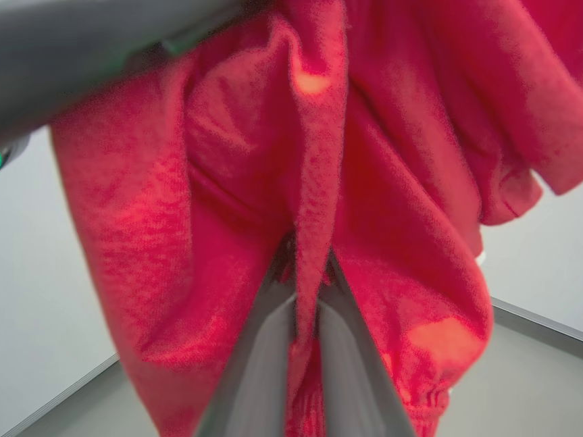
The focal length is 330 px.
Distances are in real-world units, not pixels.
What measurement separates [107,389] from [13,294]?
0.278 m

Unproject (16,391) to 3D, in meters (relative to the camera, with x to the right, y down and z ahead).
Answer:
(-0.415, 0.261, 0.487)

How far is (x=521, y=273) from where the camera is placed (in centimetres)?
57.0

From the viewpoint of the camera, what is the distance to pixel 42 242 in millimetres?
440

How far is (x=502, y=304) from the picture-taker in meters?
0.619

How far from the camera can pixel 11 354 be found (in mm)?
463

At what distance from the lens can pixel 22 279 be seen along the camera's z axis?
0.437 metres

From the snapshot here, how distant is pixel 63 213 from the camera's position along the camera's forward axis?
17.76 inches

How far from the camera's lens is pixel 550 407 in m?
0.535

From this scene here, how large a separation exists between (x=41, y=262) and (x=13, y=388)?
0.692 feet

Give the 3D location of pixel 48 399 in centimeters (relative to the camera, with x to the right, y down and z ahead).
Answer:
(-39.6, 29.5, 52.9)

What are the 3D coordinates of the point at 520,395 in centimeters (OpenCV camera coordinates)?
(39.2, 30.3, 55.6)

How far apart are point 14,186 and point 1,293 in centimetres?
14.7

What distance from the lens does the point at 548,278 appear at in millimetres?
546

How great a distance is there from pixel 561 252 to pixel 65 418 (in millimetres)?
875

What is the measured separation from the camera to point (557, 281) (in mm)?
540
